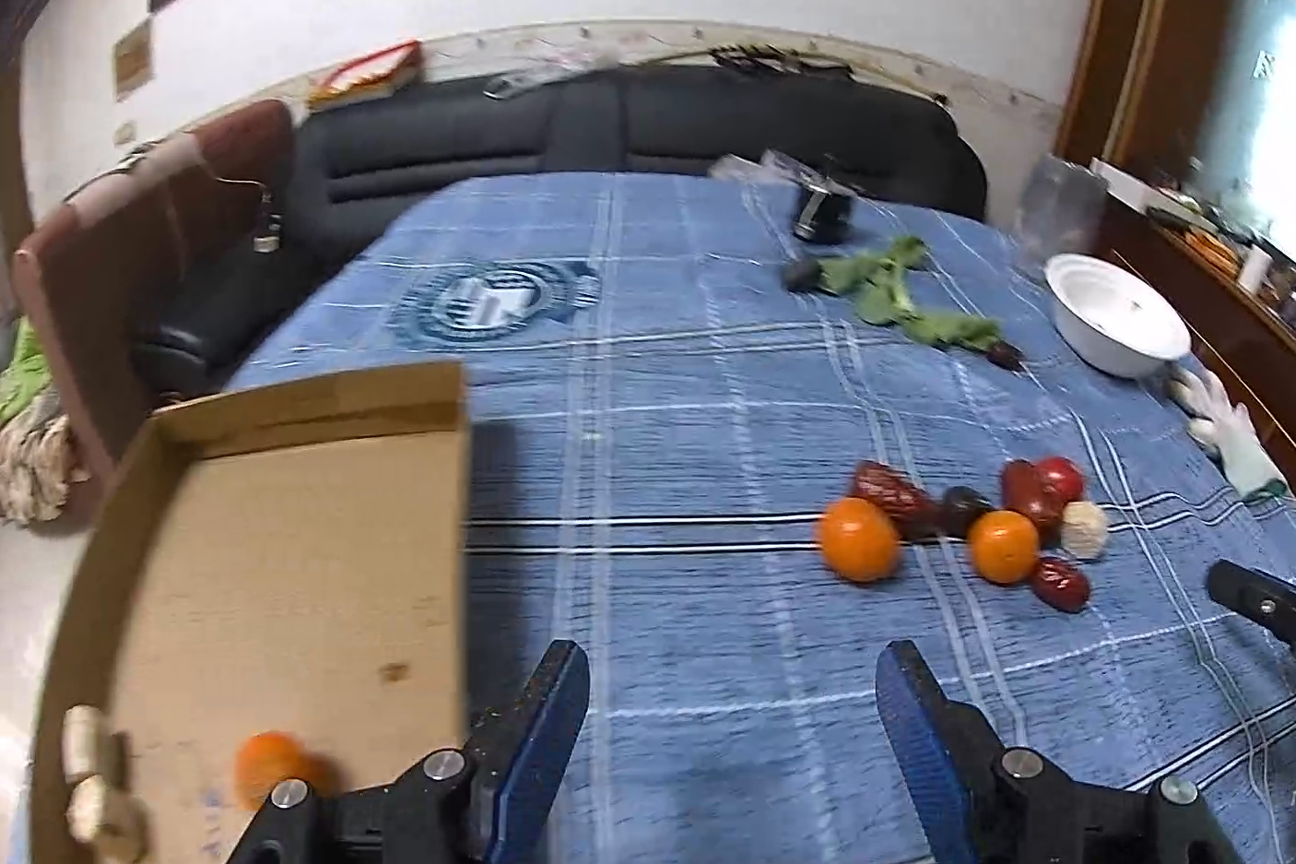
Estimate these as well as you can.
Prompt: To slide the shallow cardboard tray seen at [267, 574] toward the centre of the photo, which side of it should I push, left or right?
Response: left

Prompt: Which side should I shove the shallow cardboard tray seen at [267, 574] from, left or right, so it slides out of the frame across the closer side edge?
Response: right

